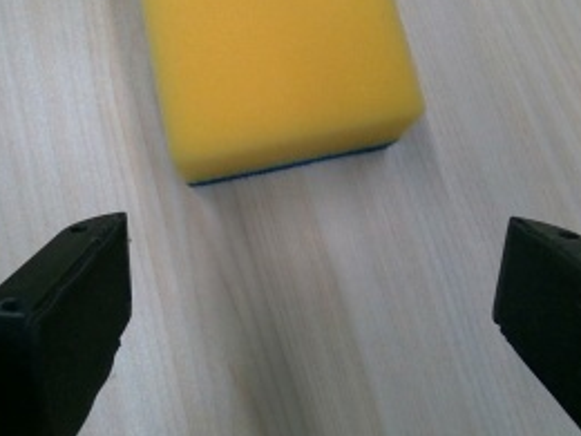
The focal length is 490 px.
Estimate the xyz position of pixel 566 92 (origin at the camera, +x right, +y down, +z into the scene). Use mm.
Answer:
(96, -44, 172)

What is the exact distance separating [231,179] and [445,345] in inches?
3.44

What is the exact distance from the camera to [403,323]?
6.29 inches

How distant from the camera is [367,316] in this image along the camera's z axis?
0.522 feet

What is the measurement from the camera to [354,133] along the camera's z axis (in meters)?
0.133

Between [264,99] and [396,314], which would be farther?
[396,314]

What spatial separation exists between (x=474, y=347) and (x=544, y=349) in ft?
0.266

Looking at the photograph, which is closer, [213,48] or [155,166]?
[213,48]

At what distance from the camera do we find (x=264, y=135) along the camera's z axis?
128 mm

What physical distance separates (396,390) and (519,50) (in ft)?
0.406

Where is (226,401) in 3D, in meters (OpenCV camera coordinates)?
(-0.020, 0.057, 0.153)

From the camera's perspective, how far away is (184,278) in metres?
0.156

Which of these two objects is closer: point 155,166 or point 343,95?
point 343,95

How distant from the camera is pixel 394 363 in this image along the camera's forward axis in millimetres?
158

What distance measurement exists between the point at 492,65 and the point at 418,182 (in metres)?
0.050

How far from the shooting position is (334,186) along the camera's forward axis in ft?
0.534

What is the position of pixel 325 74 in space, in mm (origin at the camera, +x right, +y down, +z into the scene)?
(9, -39, 130)

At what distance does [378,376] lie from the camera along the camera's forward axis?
6.19 inches

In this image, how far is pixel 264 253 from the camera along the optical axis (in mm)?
159

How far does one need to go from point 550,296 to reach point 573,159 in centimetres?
10.8

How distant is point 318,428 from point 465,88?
123 millimetres
